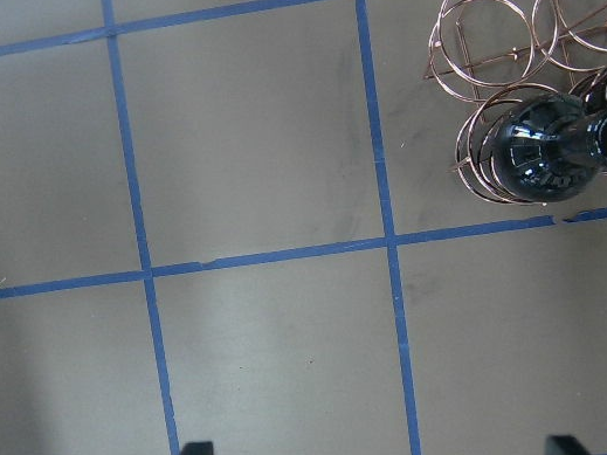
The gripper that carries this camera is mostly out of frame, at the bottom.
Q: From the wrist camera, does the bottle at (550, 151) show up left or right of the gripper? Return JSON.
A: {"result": "right"}
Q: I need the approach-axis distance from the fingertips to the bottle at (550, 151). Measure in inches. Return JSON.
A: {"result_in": 7.4}
